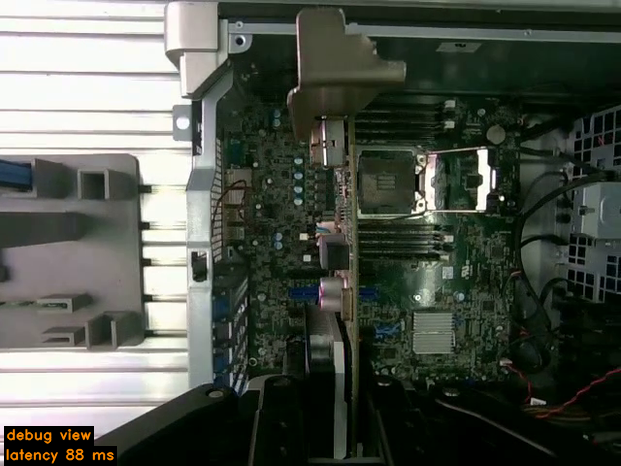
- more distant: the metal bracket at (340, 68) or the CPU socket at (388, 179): The CPU socket.
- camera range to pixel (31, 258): 407 mm.
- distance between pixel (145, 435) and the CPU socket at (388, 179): 351 mm.
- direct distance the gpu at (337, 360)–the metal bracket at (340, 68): 82 mm.
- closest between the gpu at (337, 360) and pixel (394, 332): The gpu at (337, 360).
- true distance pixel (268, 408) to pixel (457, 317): 362 mm.
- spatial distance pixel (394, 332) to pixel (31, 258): 398 mm.
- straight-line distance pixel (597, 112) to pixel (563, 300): 193 mm.
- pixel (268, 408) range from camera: 92 mm.
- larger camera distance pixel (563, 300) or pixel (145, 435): Pixel (563, 300).
